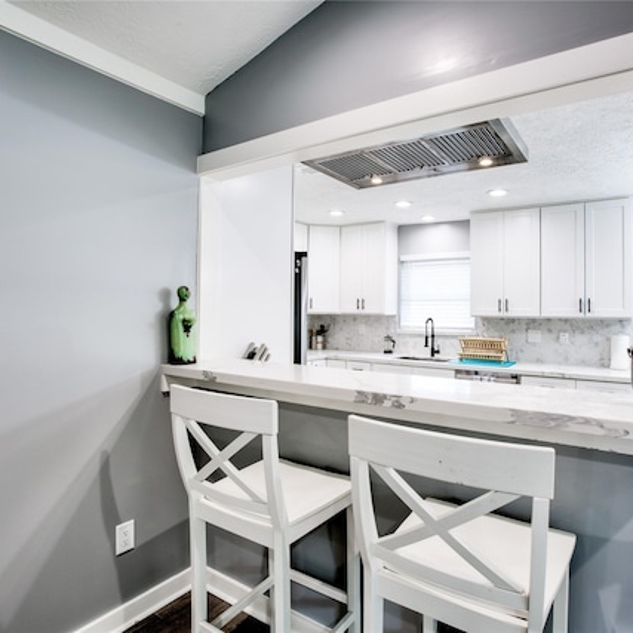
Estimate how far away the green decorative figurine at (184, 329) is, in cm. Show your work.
Endpoints: (180, 285), (182, 364)
True size ≈ 37.0 cm
Size in the image = √((182 - 180)² + (364 - 285)²) = 79 px
Focal length ≈ 420 px
Distance from the camera = focal length × true size / size in the image = 420 × 37.0 / 79 = 196.7 cm
